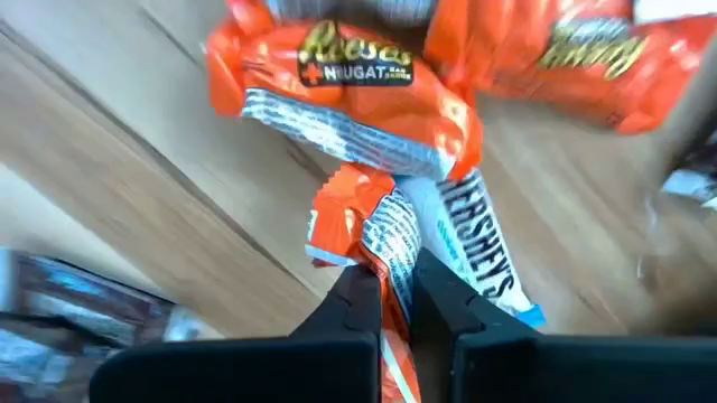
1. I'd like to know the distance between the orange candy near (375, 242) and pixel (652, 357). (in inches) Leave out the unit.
2.3
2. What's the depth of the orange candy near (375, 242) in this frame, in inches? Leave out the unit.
3.4
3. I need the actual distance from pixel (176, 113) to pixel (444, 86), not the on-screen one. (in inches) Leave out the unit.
3.4
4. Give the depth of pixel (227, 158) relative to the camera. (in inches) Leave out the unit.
5.0
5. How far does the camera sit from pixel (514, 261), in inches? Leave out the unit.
5.7
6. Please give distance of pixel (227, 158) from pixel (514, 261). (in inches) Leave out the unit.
4.6
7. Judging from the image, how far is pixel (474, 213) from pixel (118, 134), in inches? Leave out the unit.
4.7
